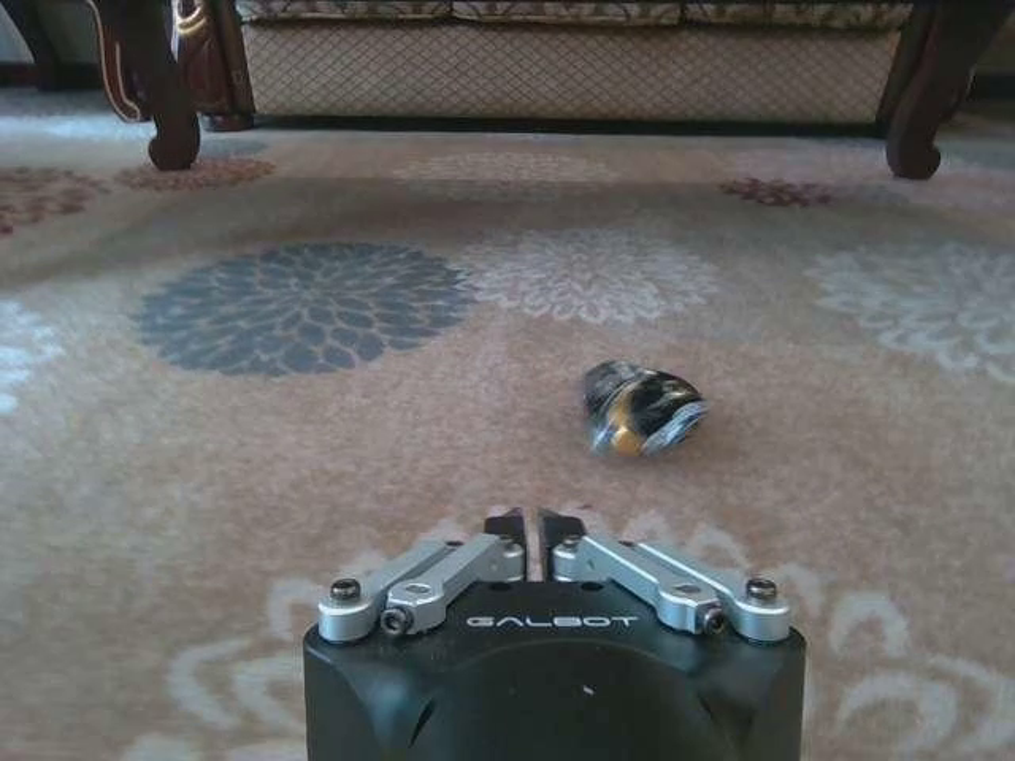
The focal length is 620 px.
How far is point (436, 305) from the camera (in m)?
0.692
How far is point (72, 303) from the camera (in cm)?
68.9
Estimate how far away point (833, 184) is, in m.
1.201
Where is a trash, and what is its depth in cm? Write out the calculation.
Location: (643, 409)
Edges: (584, 402), (701, 418)
Size in the image = √((701 − 584)² + (418 − 402)²) = 118 px
Real size ≈ 8.5 cm
Depth = focal length × real size ÷ size in the image = 620 × 8.5 ÷ 118 = 44.7 cm
